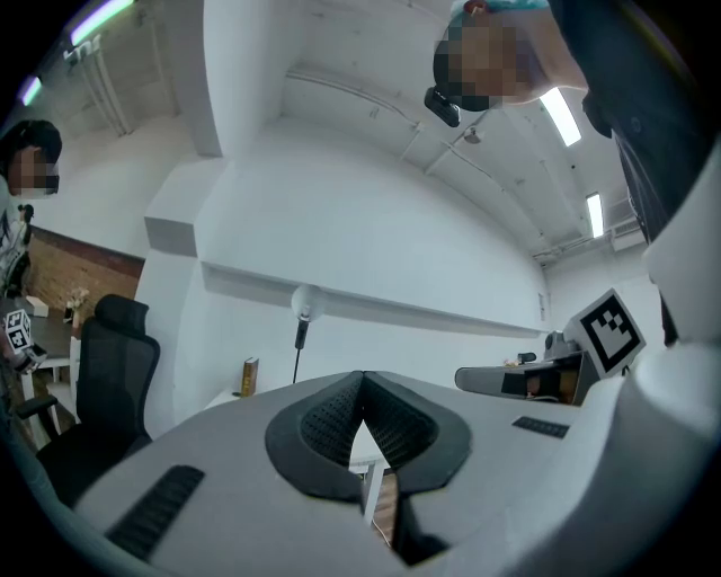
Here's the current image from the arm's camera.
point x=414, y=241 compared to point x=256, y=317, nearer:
Point x=256, y=317.
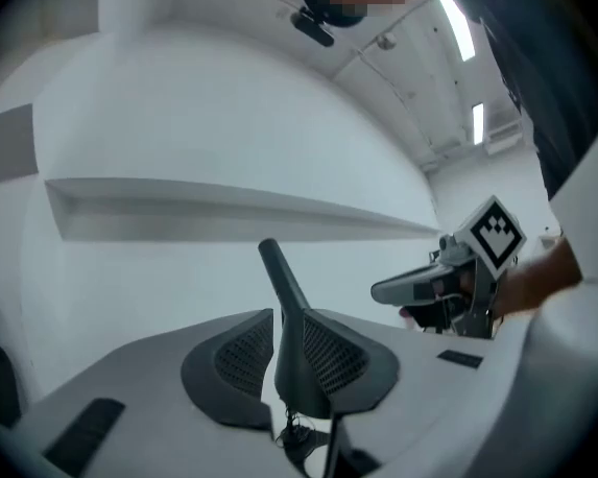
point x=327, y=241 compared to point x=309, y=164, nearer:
Point x=309, y=164.
